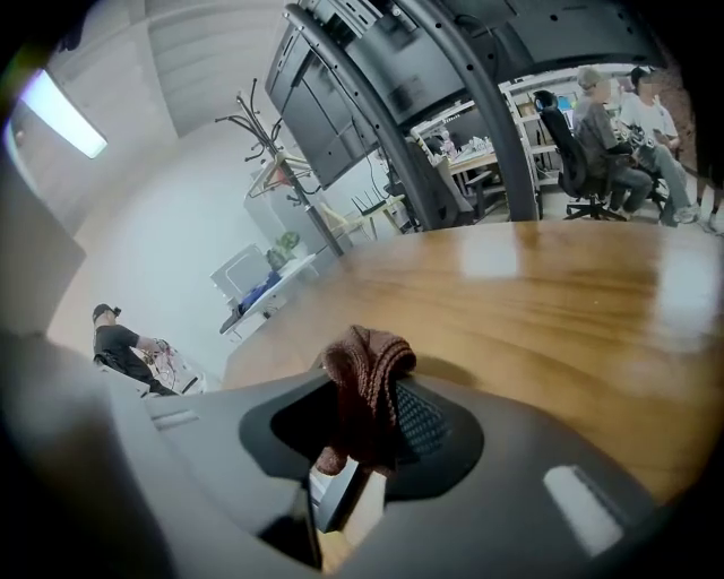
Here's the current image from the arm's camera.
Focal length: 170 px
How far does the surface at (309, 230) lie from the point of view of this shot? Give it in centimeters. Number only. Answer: 134.6
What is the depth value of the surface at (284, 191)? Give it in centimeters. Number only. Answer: 119.7
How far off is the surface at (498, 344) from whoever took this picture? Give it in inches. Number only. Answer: 4.7
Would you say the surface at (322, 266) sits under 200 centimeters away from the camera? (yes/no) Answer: yes
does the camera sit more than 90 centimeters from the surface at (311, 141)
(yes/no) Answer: no
